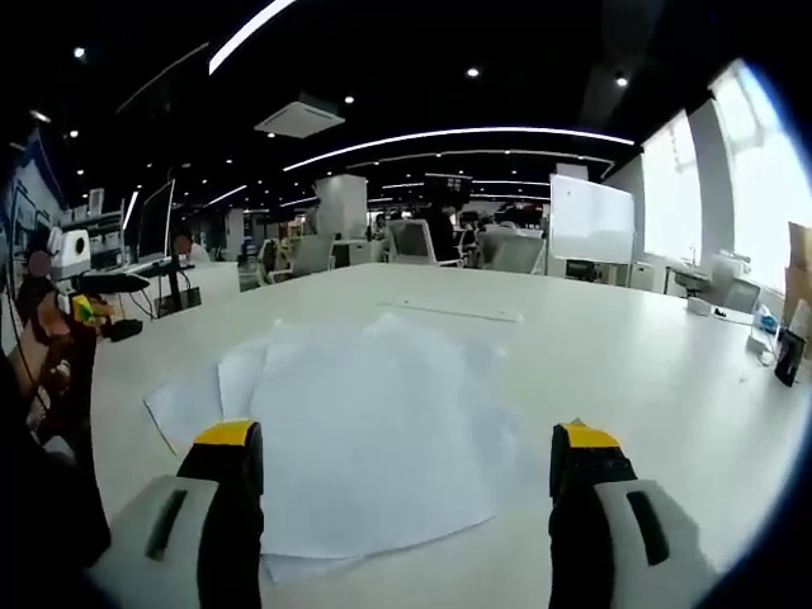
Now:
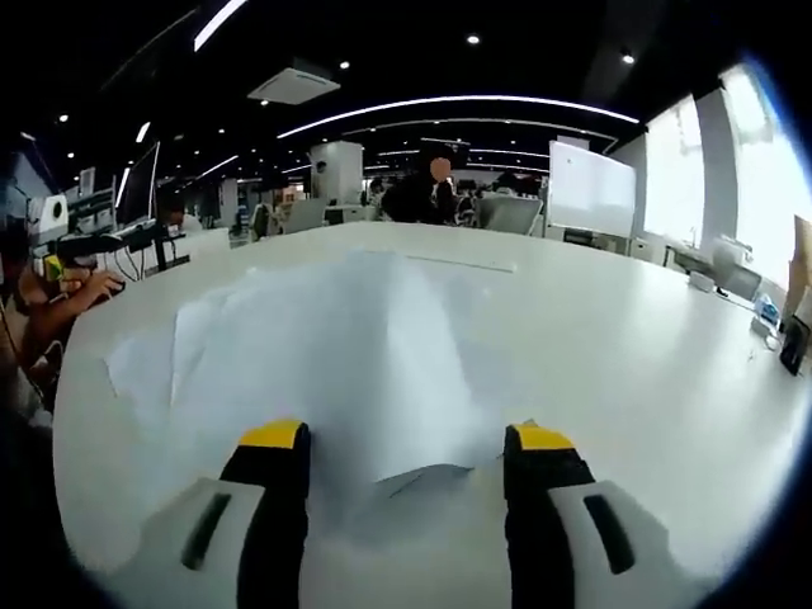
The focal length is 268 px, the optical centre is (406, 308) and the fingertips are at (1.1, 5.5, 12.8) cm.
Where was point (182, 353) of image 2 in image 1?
[229, 405]
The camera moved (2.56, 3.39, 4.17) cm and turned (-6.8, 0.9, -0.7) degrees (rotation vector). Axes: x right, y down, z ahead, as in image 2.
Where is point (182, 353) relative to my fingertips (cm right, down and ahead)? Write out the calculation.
Match in image 1: (229, 405)
Lens distortion: too large to triangulate
Estimated depth ≈ 17.0 cm
Right of the camera ≈ -19.6 cm
Down from the camera ≈ 3.9 cm
From the fingertips = (right, down, depth) - fingertips = (-19.6, 3.9, 17.0) - (1.1, 5.5, 12.8) = (-20.7, -1.6, 4.2) cm
If I closed now, would that point be between the fingertips? no
